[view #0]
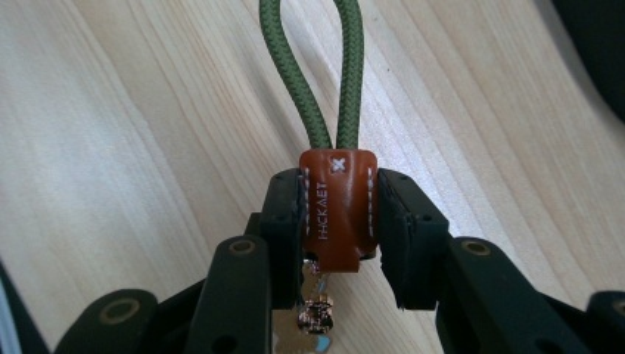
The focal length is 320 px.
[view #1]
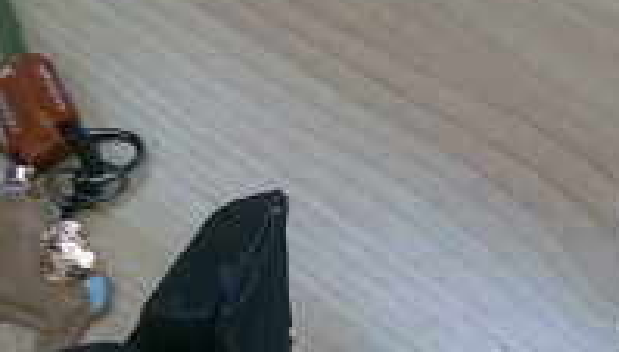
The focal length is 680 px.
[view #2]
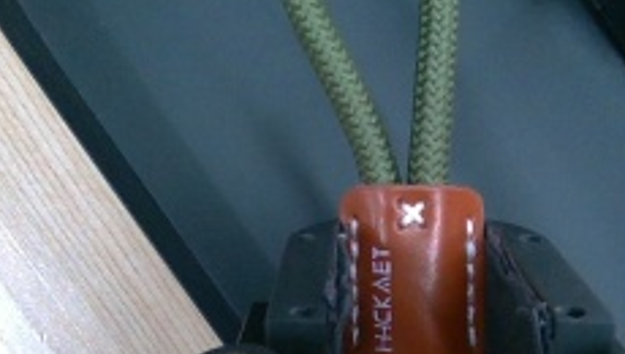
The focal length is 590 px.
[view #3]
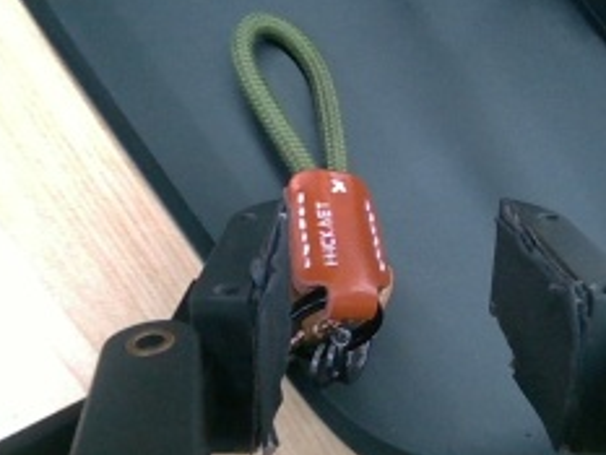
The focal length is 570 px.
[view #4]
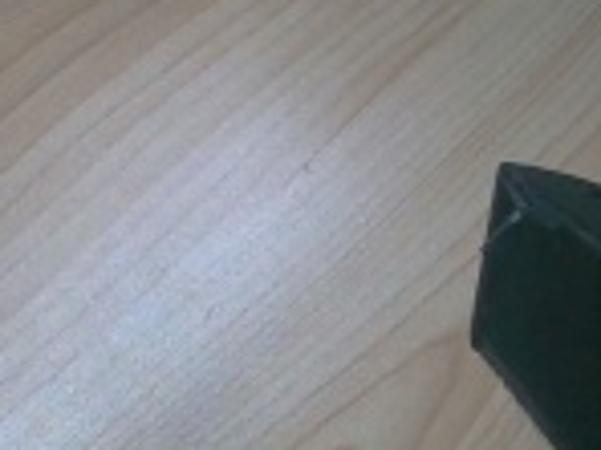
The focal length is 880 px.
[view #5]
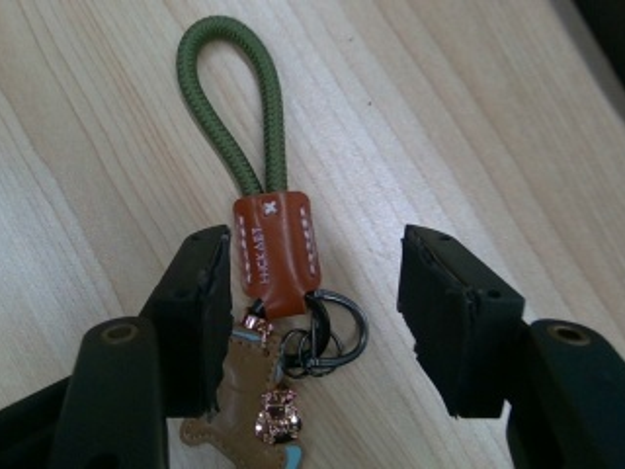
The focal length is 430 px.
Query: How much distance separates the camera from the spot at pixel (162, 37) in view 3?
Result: Somewhere near 19.3 cm.
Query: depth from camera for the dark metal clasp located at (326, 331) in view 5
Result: Approximately 13.6 cm.
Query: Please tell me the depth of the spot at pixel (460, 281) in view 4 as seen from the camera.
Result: Somewhere near 21.9 cm.
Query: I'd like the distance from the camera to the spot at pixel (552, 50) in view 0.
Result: 14.5 cm, roughly.
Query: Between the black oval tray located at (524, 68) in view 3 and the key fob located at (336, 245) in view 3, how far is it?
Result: roughly 10.1 cm
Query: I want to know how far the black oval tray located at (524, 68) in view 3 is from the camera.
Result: The black oval tray located at (524, 68) in view 3 sits about 18.6 cm away.
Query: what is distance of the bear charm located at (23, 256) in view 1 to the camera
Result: The depth is 20.7 cm.
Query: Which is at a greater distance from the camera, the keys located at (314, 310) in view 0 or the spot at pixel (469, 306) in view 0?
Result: The keys located at (314, 310) in view 0 is farther.
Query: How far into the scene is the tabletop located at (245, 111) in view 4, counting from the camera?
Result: Around 23.1 cm.
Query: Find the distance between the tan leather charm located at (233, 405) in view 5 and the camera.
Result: 13.5 cm from the camera.
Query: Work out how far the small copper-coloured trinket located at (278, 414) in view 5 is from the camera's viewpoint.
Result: I'd say 13.6 cm.
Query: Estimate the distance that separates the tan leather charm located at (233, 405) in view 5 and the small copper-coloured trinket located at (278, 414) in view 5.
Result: It's about 1.5 cm.
